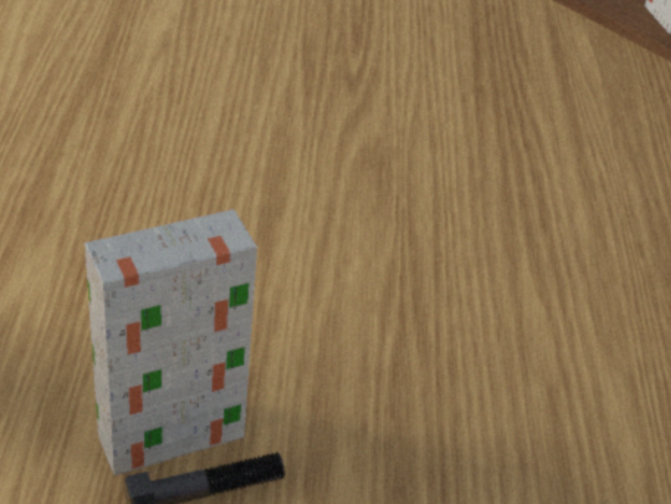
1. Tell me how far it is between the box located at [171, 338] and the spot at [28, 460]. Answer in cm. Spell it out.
Sixteen centimetres
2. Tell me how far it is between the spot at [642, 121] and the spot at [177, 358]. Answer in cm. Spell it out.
Sixty-six centimetres
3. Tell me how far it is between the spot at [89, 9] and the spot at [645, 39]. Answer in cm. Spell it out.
Sixty-four centimetres
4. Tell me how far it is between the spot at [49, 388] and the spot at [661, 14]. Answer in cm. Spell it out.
Eighty-five centimetres
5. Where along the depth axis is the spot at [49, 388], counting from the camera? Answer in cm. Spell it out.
Eighty-one centimetres
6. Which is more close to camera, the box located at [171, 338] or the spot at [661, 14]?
The box located at [171, 338]
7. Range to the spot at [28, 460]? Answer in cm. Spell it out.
Seventy-six centimetres
